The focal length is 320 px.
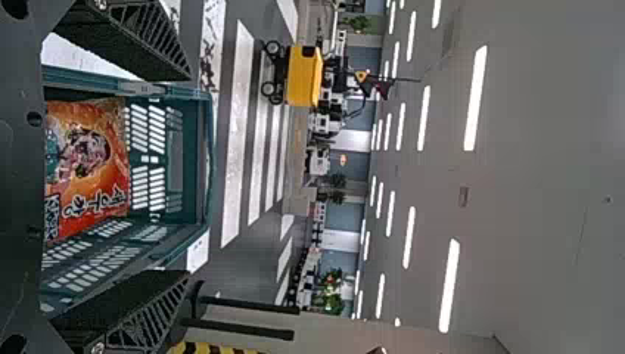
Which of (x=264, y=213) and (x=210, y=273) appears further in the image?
(x=264, y=213)

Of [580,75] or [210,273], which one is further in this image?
[210,273]

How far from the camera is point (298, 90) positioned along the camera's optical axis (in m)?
4.150

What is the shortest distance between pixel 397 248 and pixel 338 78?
5108 millimetres

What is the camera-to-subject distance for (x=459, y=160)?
4.292 metres

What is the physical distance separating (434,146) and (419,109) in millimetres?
1567

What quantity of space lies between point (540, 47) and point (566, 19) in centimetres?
31.2

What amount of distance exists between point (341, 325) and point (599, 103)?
2570 millimetres

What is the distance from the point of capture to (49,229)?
13.28 inches

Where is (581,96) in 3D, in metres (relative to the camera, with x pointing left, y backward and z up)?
(-1.866, -2.198, 0.549)

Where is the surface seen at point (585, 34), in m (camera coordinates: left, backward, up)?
(-1.922, -2.232, 0.993)

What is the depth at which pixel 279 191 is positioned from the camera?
20.166 ft

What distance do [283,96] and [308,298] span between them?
6.832 metres

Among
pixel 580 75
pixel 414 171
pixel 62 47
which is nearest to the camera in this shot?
pixel 62 47

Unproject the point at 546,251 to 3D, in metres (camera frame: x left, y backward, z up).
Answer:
(-1.750, -2.374, -0.570)

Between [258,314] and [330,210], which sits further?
[330,210]

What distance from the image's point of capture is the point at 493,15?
3.768 metres

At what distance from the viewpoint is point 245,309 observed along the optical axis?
301.5cm

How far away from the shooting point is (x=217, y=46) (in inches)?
102.83

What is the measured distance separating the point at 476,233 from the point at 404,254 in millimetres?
3312

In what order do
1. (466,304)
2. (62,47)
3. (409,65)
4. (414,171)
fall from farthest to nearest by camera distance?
1. (409,65)
2. (414,171)
3. (466,304)
4. (62,47)

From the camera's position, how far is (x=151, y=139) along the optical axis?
0.456 metres

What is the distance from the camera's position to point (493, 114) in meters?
3.464
